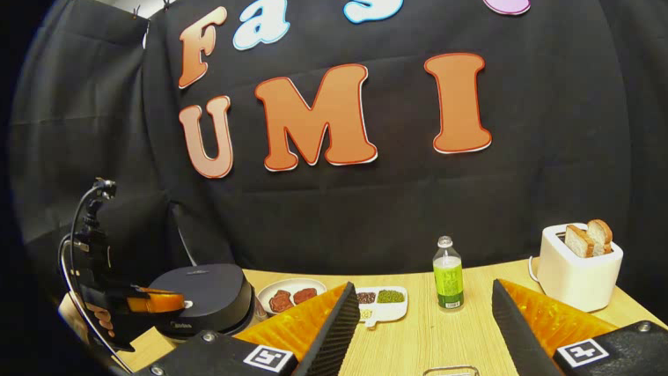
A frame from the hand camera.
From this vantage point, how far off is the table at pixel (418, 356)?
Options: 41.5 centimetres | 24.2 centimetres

41.5 centimetres

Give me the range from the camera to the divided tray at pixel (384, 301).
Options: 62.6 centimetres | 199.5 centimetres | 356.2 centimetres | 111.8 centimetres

62.6 centimetres

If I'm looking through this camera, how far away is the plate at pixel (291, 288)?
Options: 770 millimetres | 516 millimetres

770 millimetres

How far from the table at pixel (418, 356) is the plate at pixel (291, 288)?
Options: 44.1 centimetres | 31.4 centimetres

44.1 centimetres

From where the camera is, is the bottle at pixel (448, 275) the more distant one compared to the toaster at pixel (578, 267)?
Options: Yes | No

Yes

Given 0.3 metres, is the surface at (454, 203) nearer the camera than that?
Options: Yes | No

No

